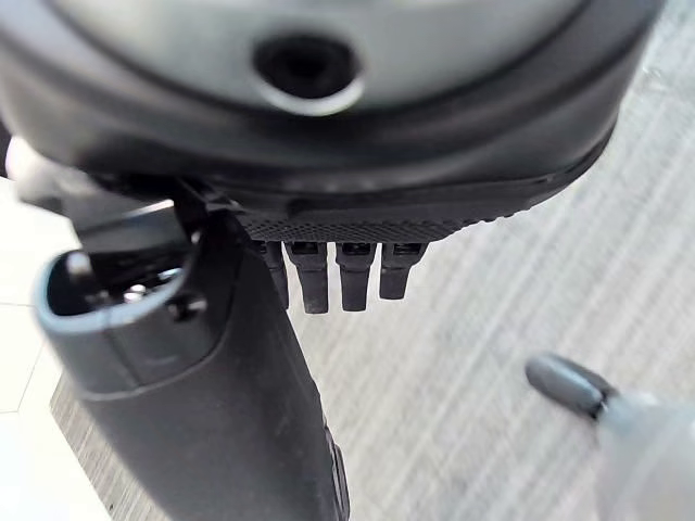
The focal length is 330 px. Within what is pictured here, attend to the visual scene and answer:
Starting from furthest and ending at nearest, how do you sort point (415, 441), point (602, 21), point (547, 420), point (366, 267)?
point (415, 441) > point (547, 420) > point (366, 267) > point (602, 21)

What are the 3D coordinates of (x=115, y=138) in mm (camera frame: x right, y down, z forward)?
(-35, -20, 50)

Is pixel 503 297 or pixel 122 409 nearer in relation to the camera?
pixel 122 409

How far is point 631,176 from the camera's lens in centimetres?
52.2

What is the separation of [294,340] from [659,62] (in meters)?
0.760

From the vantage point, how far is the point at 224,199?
6.5 centimetres

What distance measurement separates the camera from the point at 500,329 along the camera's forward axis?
58.7 cm

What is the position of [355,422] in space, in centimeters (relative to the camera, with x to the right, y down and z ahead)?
(2.0, 33.3, 72.0)

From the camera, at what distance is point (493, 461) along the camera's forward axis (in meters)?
0.580

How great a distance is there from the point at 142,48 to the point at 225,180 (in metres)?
0.022

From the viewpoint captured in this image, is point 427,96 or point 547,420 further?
point 547,420

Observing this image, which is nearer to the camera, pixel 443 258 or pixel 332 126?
pixel 332 126

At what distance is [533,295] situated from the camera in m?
0.568

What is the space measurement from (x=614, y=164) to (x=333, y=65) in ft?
2.197

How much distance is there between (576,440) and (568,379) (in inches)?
3.94

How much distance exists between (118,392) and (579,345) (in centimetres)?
64.7

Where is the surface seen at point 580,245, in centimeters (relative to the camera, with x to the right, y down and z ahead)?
(38.9, -4.3, 54.4)

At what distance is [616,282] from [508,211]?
591mm

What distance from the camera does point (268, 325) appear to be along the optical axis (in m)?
0.068

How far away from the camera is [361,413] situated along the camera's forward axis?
71.3 cm

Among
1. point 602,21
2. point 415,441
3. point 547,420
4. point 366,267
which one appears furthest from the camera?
point 415,441

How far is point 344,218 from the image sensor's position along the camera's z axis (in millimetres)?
82

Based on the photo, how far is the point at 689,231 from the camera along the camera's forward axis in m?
0.485
